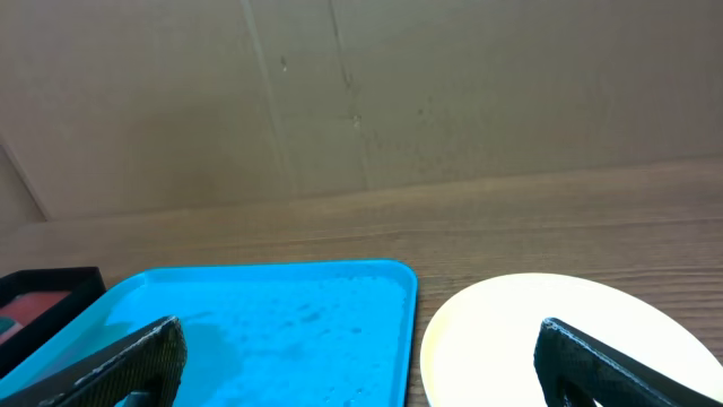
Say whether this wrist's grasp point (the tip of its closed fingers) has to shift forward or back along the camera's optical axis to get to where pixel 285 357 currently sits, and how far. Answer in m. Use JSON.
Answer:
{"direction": "forward", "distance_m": 0.239}

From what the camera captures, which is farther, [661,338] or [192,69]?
[192,69]

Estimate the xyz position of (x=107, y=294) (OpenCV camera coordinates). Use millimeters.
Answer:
(-330, 122, 479)

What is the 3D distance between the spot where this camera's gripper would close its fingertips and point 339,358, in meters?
0.25

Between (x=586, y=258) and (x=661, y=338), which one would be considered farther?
(x=586, y=258)

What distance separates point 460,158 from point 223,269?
1.313 feet

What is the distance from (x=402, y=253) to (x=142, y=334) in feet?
1.28

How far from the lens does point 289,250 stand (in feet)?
1.71

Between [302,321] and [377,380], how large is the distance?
0.367 feet

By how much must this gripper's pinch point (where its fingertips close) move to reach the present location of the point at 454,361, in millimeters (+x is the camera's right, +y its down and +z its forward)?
(75, 88, 188)

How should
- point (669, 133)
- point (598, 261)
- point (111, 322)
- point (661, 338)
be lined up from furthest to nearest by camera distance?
point (669, 133) > point (111, 322) > point (598, 261) > point (661, 338)

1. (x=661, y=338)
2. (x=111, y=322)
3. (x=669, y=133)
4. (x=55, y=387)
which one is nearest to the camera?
(x=55, y=387)

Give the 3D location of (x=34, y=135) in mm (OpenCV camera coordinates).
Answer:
(-712, -147, 797)

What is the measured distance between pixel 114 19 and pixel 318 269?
23.12 inches

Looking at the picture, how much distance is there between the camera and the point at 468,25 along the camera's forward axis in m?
0.52

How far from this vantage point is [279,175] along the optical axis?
27.34 inches

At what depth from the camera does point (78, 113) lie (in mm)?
743

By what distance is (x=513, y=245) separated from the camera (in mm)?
421

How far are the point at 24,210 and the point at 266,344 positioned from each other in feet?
3.10

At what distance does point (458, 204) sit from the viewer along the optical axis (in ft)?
1.78

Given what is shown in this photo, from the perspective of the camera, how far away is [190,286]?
0.48 meters

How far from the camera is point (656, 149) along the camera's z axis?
0.53 meters

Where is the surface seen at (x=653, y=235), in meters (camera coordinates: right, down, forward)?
(0.314, 0.036, 0.385)

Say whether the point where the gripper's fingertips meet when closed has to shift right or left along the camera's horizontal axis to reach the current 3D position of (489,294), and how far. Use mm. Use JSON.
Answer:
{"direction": "right", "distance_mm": 115}

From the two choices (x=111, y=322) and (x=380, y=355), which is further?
(x=111, y=322)

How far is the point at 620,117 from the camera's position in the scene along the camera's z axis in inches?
20.57

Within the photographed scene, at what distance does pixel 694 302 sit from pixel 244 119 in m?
0.65
